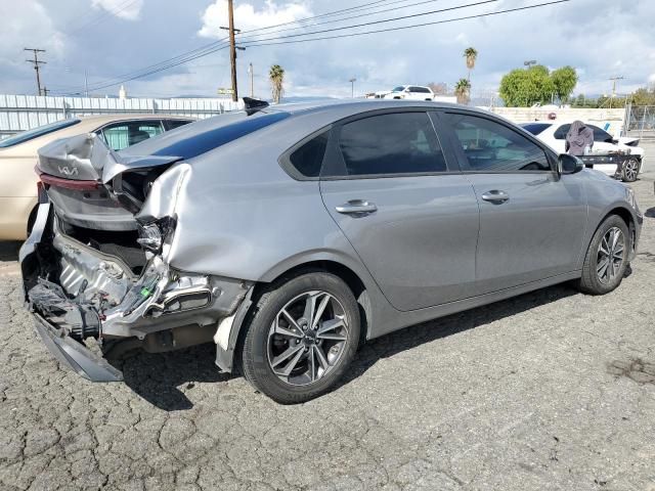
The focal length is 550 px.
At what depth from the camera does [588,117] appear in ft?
117

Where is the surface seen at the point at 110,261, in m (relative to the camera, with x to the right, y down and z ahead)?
(-1.24, 0.09, 3.14)

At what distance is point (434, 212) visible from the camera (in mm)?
3471

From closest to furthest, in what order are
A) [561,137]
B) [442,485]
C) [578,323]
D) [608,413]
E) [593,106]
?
[442,485] < [608,413] < [578,323] < [561,137] < [593,106]

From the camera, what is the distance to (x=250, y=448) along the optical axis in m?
2.73

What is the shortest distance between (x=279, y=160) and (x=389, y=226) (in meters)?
0.76

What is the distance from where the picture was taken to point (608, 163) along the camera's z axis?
12.7m

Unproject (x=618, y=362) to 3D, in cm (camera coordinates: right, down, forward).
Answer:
(192, 77, 363)

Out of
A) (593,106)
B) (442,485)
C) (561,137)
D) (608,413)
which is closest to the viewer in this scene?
(442,485)

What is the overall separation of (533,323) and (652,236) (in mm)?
4276

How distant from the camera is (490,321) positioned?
4352mm

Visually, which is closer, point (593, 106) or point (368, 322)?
point (368, 322)

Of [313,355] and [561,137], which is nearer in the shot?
[313,355]

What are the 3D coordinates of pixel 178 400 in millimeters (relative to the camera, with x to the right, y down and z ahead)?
(-867, 903, 3205)

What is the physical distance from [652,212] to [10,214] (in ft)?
30.9

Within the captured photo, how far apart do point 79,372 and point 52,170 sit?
1345 mm

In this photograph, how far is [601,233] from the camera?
4.69 metres

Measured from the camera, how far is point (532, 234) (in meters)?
4.08

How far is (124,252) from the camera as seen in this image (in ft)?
11.0

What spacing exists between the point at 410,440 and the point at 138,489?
1.31 m

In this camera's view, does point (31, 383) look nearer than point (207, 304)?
No

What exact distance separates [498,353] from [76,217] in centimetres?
286

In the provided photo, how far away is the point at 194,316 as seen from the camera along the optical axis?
2.72 m
